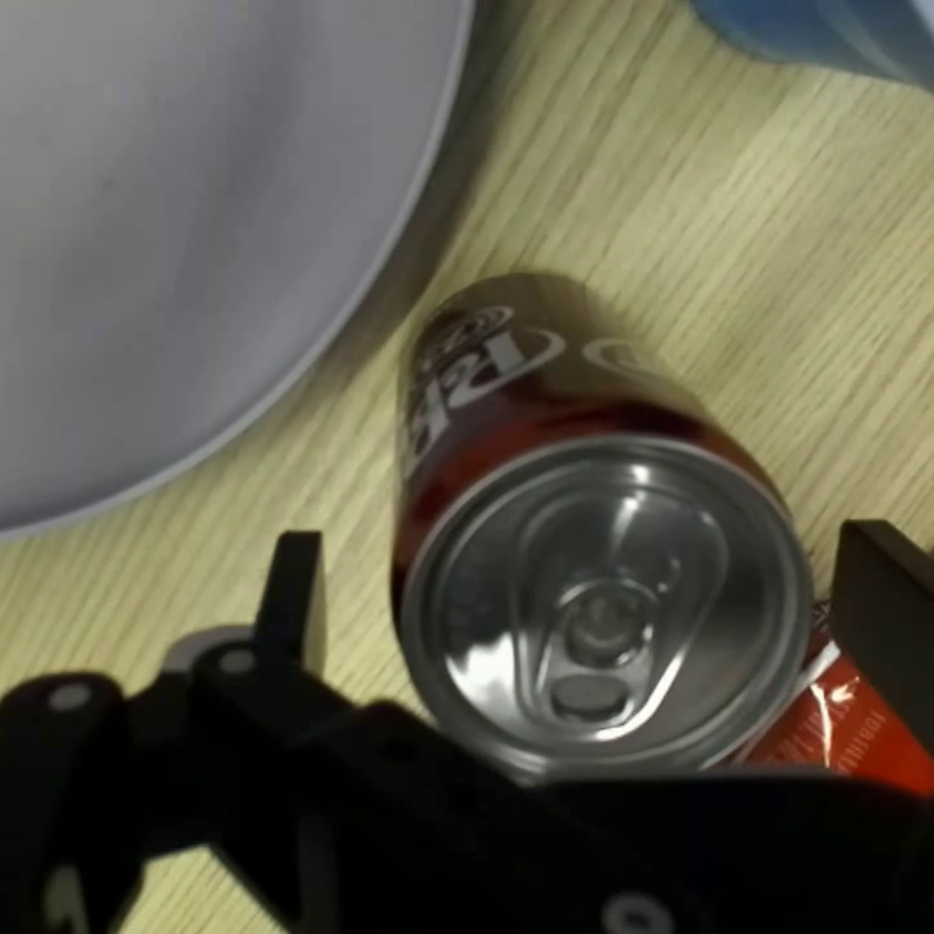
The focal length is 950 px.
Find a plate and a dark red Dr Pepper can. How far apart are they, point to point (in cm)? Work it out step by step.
Plate: pixel (136, 164), depth ~ 20.3 cm
Dark red Dr Pepper can: pixel (603, 581), depth ~ 12.8 cm
Offset in the image plane ~ 11.6 cm
Depth offset = 20.3 - 12.8 = 7.5 cm
Total distance = sqrt(offset in the image plane**2 + depth offset**2) = sqrt(11.6**2 + 7.5**2) = 13.8 cm
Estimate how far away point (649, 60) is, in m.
0.20
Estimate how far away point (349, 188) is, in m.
0.20
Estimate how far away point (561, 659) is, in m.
0.13
